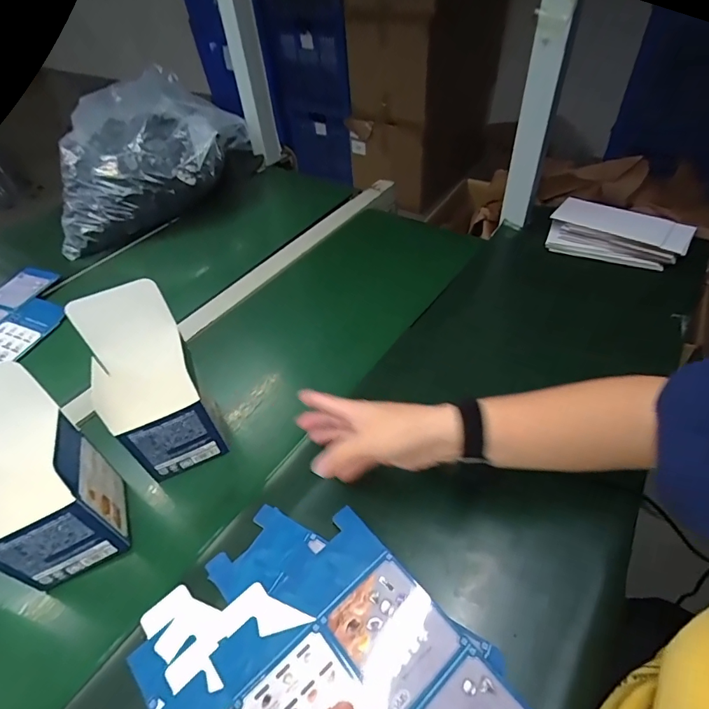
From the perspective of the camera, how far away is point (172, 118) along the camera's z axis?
2.635 ft

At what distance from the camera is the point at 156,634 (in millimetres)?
354

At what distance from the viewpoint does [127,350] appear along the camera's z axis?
1.405 feet

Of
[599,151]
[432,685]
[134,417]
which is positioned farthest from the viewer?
[599,151]

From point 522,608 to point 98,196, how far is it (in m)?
0.821

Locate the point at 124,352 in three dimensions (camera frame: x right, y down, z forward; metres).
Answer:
(-0.228, -0.002, 0.428)

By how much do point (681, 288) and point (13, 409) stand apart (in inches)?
33.18

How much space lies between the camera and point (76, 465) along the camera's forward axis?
1.214 feet

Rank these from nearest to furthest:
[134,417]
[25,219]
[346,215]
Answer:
[134,417]
[346,215]
[25,219]

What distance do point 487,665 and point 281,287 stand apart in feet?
3.017

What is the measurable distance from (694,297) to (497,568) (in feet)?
1.859

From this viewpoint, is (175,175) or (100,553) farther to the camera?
(175,175)

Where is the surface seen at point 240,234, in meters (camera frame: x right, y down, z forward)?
(-0.263, -0.278, 0.999)

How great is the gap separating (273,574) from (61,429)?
0.731 ft

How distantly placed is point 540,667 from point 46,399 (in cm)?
44.9

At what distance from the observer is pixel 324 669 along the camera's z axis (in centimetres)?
32.9

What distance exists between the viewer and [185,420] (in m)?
0.421

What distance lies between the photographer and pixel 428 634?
338 millimetres

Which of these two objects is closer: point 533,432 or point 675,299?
point 533,432

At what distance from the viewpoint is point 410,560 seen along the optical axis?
37.9cm

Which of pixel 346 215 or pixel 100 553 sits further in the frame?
pixel 346 215

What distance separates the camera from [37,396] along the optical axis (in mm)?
360

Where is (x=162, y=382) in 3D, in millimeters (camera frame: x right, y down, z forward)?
(-202, 29, 456)
